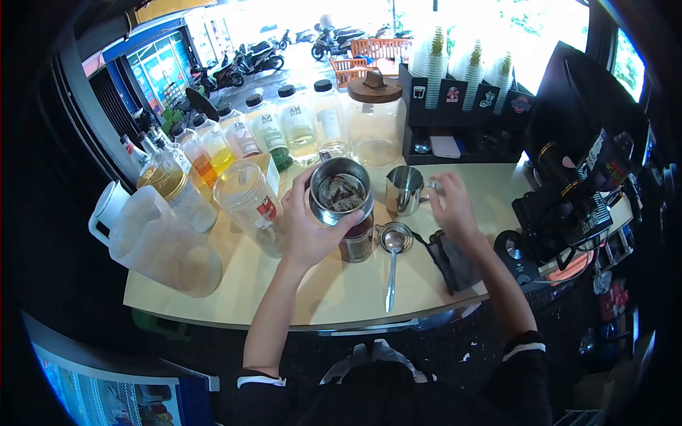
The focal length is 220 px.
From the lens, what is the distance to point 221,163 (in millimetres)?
549

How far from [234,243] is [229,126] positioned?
12.26 inches

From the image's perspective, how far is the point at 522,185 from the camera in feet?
1.591

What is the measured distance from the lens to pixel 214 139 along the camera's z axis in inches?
20.47

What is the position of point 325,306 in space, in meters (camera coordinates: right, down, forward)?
(-0.038, 0.164, 0.391)

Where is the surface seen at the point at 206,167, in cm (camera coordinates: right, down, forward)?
(-41.9, -15.8, 54.9)

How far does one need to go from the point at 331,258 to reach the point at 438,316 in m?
0.828

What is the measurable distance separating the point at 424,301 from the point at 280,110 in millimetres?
548

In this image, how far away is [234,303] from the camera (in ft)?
1.341

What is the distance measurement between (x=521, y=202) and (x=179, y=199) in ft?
2.830

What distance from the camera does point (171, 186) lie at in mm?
382

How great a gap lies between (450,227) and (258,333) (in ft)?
1.122

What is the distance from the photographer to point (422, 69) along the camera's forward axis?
39.0 centimetres

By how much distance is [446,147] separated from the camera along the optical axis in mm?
526

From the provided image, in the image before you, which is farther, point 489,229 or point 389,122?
point 389,122

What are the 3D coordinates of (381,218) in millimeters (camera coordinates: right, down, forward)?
(79, -4, 481)

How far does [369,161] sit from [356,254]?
29.0cm

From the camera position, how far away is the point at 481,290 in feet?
1.202

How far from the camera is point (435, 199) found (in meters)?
0.351
